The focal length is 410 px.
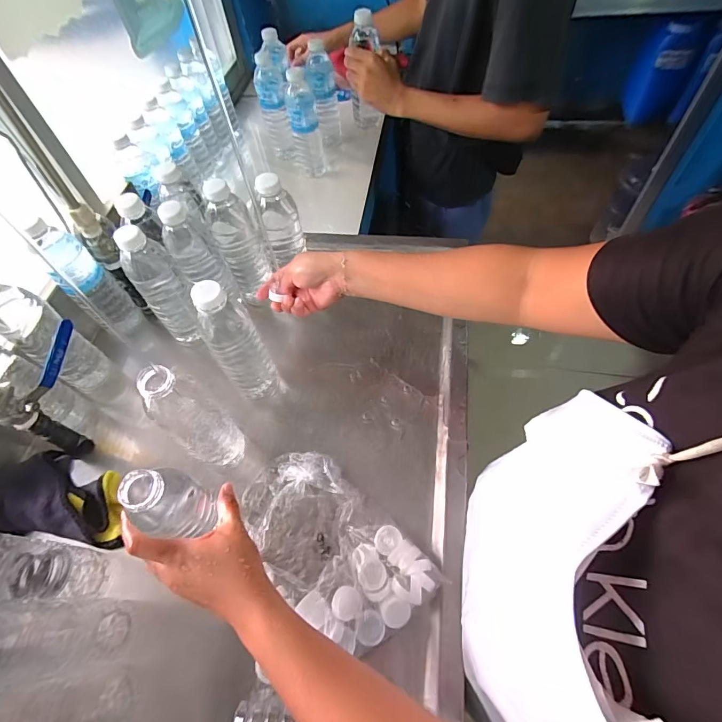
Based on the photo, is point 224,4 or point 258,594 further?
point 224,4

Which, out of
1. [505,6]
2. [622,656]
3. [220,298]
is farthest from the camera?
[505,6]

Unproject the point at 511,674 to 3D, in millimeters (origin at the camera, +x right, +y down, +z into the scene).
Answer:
(106, 221, 287)

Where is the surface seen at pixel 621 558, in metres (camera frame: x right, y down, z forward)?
(0.137, 0.104, 0.215)

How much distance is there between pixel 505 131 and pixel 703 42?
6.374 feet

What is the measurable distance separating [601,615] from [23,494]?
1.993 ft

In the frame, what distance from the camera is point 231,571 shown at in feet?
1.160

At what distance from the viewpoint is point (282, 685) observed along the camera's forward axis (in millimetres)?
310

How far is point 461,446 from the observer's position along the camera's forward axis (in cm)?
53.4

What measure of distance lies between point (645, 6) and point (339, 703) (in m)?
1.626

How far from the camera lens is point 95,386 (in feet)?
2.060

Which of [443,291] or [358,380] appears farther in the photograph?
[358,380]

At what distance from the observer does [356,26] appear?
749mm

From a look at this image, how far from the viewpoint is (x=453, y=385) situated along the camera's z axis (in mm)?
583

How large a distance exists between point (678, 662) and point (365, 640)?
33.2 centimetres

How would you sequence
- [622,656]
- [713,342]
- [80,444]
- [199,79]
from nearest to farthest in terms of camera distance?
[622,656] < [713,342] < [80,444] < [199,79]

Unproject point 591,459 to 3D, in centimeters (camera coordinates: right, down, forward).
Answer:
(15.7, 6.7, 27.6)

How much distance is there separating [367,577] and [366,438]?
171 mm

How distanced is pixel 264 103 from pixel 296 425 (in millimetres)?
714

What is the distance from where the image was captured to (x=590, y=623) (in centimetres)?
21.3

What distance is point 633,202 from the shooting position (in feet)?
5.401

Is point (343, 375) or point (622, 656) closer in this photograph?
point (622, 656)

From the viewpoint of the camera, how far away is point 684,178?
143.6cm
